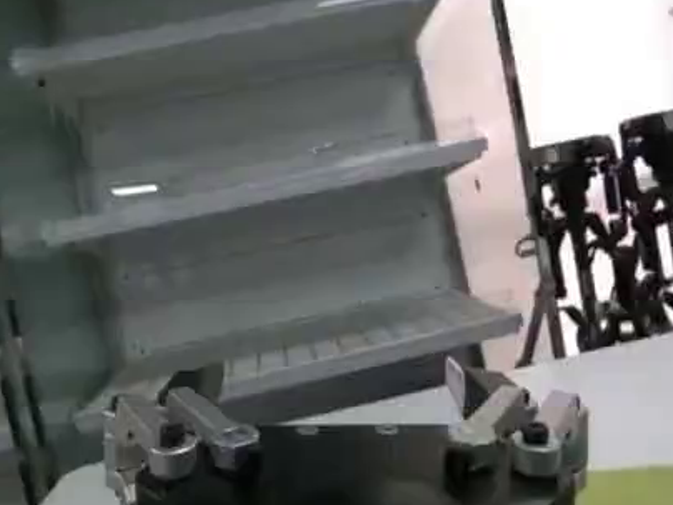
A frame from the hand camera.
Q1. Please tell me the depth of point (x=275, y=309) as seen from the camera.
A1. ~1.44 meters

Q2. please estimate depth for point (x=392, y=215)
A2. ~1.47 meters

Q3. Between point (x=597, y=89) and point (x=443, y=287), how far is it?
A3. ~0.84 meters

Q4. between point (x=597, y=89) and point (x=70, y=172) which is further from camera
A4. point (x=597, y=89)

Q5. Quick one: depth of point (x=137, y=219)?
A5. ~1.02 meters

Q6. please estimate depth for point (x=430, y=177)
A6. ~1.47 meters

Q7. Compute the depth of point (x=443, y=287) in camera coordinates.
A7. ~1.50 meters

